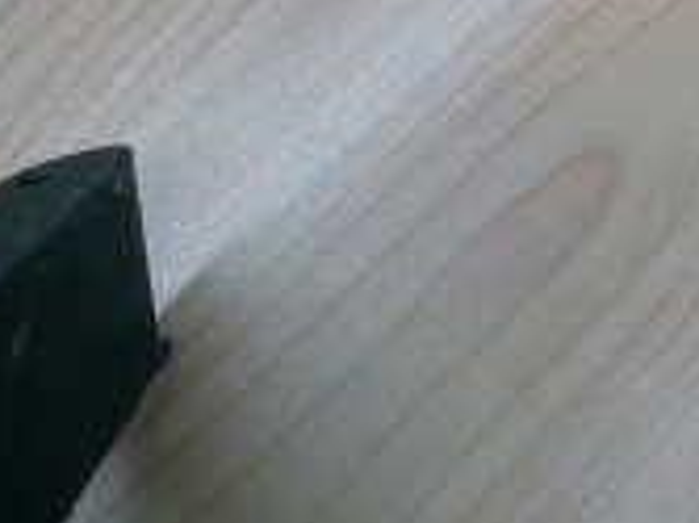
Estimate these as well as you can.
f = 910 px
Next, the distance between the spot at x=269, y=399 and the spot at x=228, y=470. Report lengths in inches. around 0.3 inches
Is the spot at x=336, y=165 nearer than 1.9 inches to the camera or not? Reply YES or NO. NO
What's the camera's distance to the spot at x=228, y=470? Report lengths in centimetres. around 9.8 centimetres
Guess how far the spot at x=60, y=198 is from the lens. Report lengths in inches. around 3.0 inches
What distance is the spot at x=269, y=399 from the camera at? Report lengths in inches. around 4.0 inches
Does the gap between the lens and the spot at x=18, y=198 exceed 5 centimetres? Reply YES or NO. YES
